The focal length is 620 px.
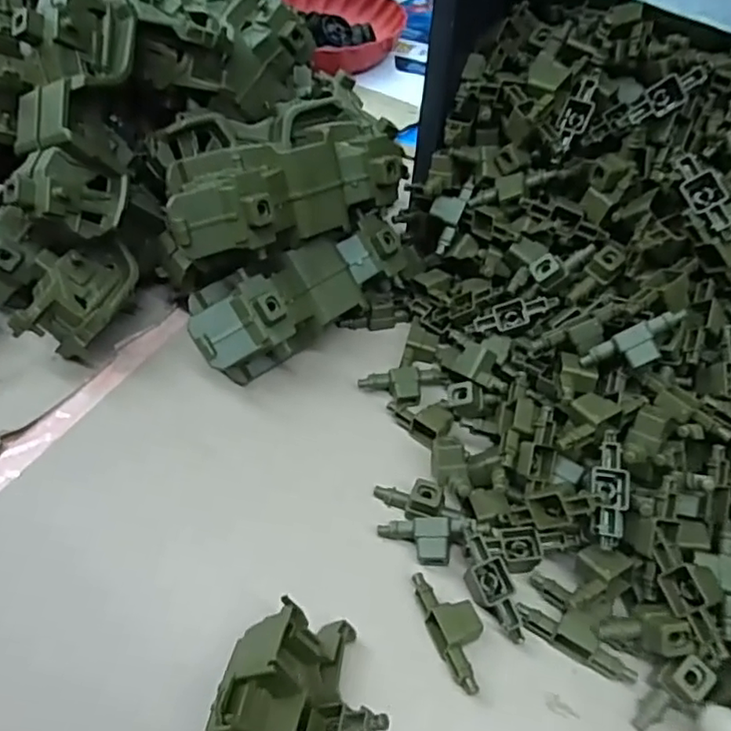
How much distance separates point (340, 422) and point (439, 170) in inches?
8.40

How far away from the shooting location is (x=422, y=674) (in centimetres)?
34.2

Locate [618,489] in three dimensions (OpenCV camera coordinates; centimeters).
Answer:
(14.9, 7.3, 36.5)

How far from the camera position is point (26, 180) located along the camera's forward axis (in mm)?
423

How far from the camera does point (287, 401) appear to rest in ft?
1.551

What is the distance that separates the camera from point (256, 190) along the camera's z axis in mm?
413

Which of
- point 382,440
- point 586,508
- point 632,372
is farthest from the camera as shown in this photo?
point 382,440

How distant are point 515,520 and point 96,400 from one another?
1.032 feet

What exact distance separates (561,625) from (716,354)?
0.197m

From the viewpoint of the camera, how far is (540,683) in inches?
13.34

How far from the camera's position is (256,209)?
40.5cm

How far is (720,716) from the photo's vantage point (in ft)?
0.988

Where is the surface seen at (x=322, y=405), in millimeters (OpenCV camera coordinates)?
(-32, 30, 468)

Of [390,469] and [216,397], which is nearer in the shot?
[390,469]

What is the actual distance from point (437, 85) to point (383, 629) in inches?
14.92

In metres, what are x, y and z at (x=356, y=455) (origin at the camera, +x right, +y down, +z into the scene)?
(-0.006, 0.063, 0.437)

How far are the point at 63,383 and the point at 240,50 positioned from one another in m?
0.312

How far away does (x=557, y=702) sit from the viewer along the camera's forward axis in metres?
0.332

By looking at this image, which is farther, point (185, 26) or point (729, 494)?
point (185, 26)

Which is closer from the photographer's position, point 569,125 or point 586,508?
point 586,508

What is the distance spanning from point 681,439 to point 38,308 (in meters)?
0.435

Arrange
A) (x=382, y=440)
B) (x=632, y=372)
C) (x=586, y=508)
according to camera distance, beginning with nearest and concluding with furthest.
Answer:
1. (x=586, y=508)
2. (x=632, y=372)
3. (x=382, y=440)

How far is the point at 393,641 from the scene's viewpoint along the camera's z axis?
35.4cm
